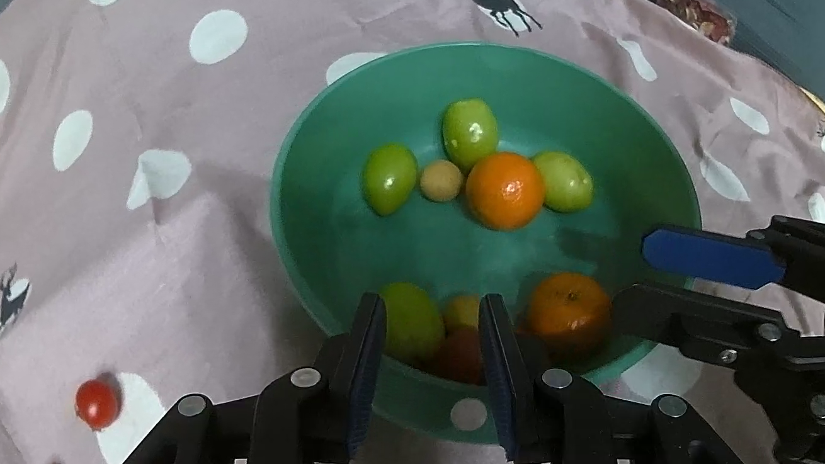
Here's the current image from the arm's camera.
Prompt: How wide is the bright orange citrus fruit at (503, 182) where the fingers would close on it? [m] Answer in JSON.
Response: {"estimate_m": 0.045}

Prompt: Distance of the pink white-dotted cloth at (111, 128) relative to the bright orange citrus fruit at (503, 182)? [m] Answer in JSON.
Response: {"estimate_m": 0.372}

